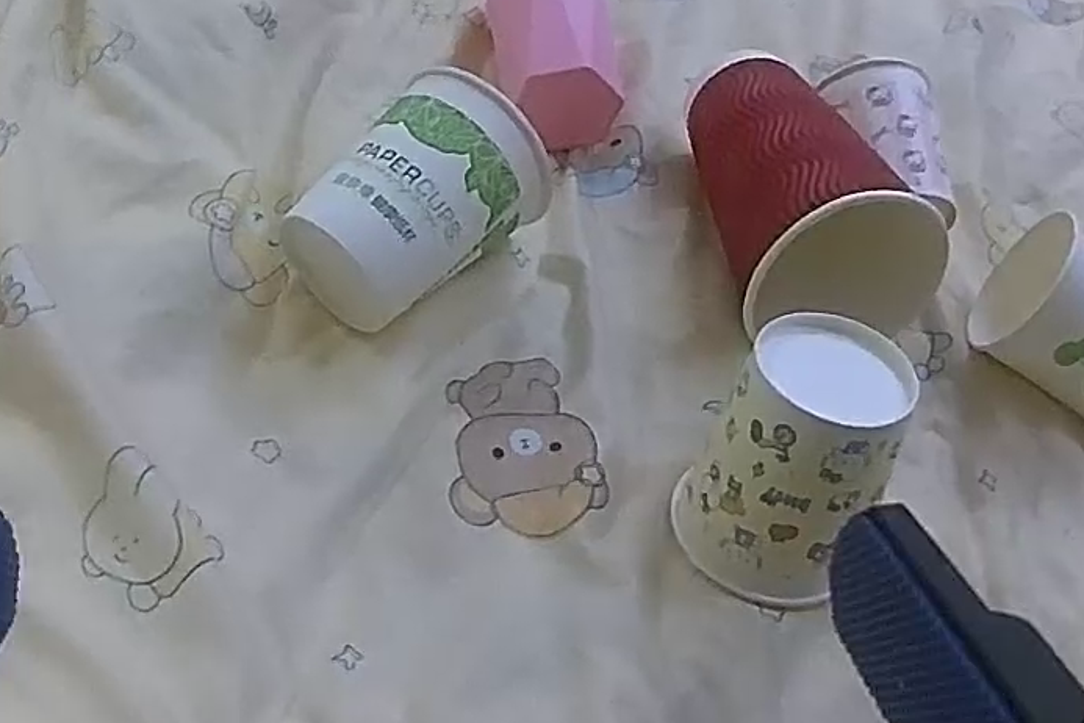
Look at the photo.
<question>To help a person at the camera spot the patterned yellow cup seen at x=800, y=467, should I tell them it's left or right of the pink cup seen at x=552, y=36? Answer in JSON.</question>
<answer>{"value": "right"}</answer>
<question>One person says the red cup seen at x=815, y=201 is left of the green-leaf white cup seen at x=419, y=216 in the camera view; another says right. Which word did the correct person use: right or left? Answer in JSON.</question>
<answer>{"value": "right"}</answer>
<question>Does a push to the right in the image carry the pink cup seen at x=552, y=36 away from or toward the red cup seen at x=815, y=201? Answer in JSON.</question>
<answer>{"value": "toward"}</answer>
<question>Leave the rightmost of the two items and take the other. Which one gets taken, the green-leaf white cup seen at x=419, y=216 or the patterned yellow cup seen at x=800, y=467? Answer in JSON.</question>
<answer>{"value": "the green-leaf white cup"}</answer>
